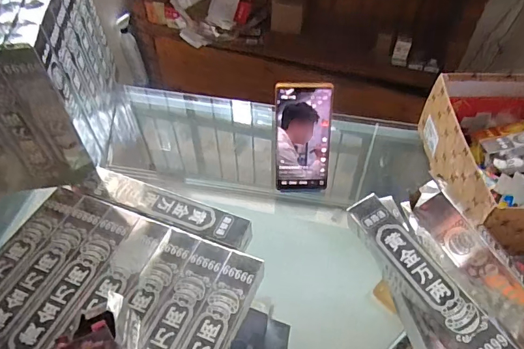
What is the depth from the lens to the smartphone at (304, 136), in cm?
56.7
